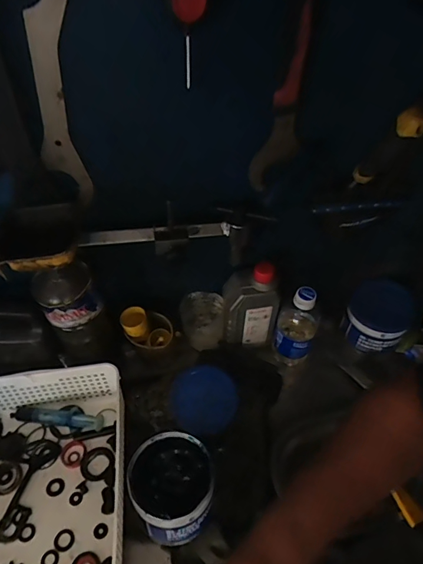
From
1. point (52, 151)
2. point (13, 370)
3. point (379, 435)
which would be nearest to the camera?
point (379, 435)

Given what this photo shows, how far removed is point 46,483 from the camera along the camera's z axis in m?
0.55

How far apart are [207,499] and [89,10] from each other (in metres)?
0.53

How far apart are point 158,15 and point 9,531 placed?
1.949 feet

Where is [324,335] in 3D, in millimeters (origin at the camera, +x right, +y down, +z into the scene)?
(194, 93, 711)

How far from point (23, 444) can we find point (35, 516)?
10.0 centimetres

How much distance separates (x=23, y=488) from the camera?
544mm

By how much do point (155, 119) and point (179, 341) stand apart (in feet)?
1.25

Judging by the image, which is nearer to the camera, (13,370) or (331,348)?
(13,370)

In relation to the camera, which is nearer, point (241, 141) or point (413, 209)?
point (241, 141)

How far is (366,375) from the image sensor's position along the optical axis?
2.183ft

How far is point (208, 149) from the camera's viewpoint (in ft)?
1.58

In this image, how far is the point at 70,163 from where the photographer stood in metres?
0.48

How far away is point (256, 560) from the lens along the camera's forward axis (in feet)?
1.01

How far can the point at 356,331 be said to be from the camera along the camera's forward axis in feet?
2.25

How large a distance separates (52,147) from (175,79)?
0.16 metres

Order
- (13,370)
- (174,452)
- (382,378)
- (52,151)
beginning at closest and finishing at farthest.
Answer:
1. (52,151)
2. (174,452)
3. (13,370)
4. (382,378)

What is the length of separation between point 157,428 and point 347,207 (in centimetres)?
40.9

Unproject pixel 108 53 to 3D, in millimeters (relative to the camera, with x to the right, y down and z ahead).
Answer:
(-103, -230, 416)

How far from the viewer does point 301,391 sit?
66.2 centimetres

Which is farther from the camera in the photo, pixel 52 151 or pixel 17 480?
pixel 17 480

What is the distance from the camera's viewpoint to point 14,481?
1.813ft

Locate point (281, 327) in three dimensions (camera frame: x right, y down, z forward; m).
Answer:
(0.118, 0.077, 0.702)
